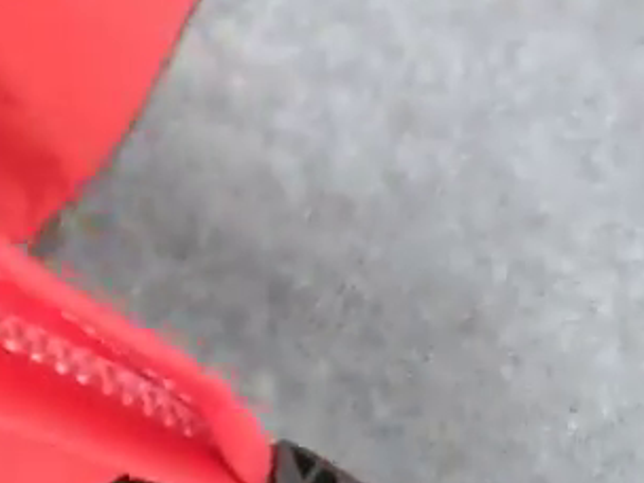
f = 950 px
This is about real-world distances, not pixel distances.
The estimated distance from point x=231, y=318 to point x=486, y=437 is 4.8 in.
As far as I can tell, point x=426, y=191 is 15.9 in from the camera.
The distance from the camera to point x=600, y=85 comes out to 18.0 in.
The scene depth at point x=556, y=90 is 17.6 in.
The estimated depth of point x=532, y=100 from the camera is 17.3 in.
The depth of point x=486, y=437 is 15.6 in.
